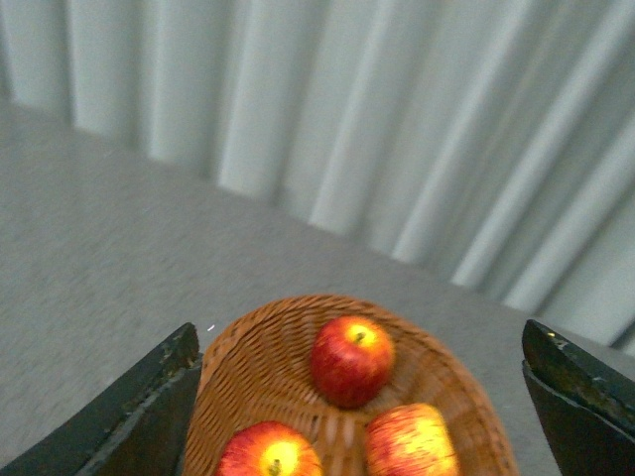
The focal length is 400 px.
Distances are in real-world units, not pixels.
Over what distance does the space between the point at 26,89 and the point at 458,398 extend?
820 mm

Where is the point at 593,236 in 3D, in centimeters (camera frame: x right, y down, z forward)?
(38.7, -1.0, 54.8)

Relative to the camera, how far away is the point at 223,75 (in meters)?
0.619

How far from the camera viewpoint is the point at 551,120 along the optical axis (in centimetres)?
47.7

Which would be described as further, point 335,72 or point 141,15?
point 141,15

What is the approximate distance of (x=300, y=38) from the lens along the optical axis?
0.535 metres

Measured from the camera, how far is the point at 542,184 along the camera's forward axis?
20.75 inches

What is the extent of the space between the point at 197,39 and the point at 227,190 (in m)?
0.230

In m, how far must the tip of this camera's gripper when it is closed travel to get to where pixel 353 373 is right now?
0.227

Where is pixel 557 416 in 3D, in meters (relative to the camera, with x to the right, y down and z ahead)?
(0.052, 0.038, 0.086)

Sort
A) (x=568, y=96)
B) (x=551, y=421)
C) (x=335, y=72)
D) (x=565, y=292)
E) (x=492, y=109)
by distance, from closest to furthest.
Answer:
1. (x=551, y=421)
2. (x=568, y=96)
3. (x=492, y=109)
4. (x=335, y=72)
5. (x=565, y=292)

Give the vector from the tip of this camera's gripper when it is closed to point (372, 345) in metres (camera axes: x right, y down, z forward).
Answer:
(0.035, 0.066, 0.225)

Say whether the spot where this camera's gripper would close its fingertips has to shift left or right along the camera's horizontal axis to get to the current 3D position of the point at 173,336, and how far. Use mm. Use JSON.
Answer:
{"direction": "left", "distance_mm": 41}

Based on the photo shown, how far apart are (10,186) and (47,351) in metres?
0.301

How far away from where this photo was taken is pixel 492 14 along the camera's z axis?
457 millimetres

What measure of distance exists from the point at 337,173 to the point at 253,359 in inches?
13.05

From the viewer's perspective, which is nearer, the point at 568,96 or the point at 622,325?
the point at 568,96

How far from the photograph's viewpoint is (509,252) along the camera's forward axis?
0.593 meters

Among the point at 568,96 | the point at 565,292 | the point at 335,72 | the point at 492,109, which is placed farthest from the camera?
the point at 565,292

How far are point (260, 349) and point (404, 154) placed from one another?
1.225ft

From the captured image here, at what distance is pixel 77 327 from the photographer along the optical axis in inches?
14.28

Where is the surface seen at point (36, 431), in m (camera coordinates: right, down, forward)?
(-0.201, 0.135, 0.281)

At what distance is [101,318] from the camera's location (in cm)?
37.8

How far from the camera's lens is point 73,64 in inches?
24.76

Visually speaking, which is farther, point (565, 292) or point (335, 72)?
point (565, 292)

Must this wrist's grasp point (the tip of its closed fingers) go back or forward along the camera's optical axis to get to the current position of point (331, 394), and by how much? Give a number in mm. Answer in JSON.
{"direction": "forward", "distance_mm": 225}

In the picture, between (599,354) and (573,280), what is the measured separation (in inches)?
4.28
